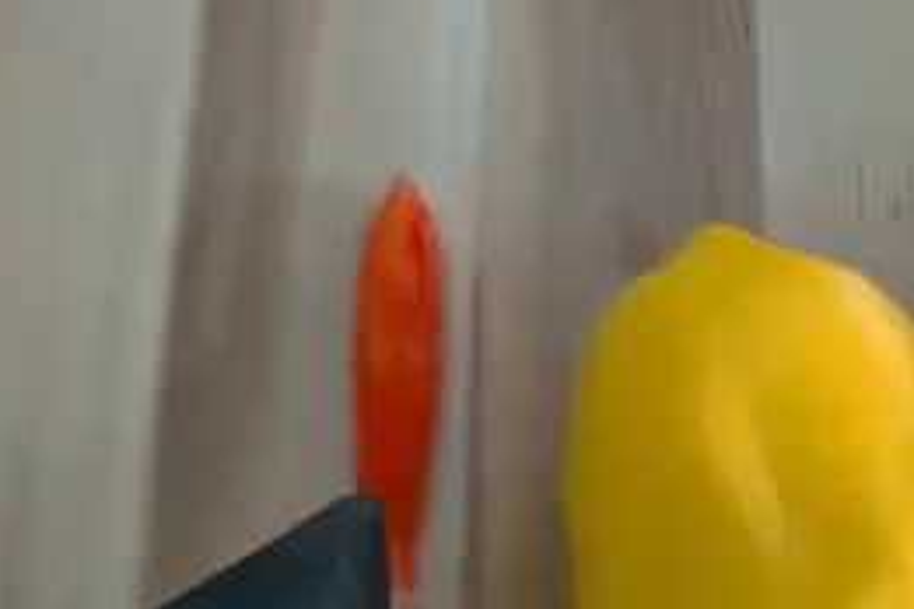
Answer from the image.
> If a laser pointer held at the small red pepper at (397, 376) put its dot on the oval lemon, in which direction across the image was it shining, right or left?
right
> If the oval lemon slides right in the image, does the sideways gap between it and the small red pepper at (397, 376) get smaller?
no
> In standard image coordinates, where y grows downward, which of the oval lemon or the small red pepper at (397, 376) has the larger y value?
the oval lemon
